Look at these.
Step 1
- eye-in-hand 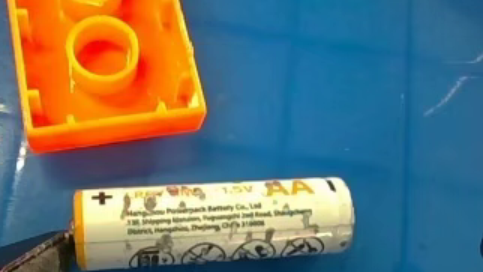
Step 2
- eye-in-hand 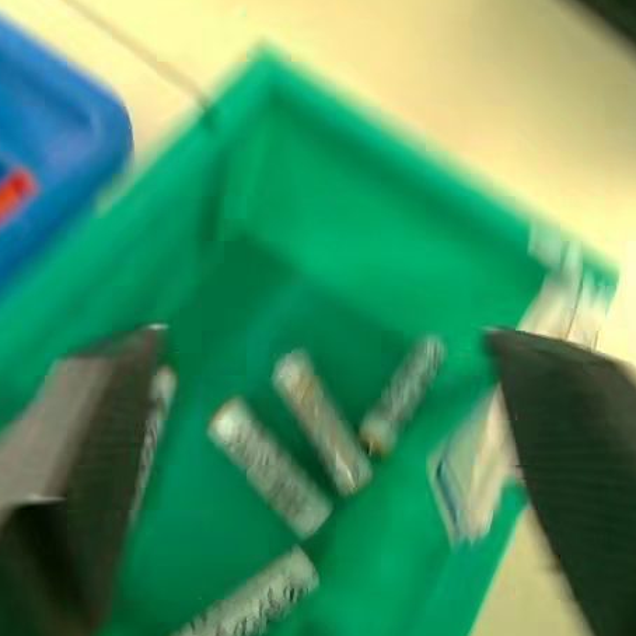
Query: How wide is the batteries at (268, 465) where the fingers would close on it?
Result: 1.7 cm
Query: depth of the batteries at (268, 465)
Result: 19.5 cm
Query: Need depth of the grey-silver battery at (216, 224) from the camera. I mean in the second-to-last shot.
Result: 9.9 cm
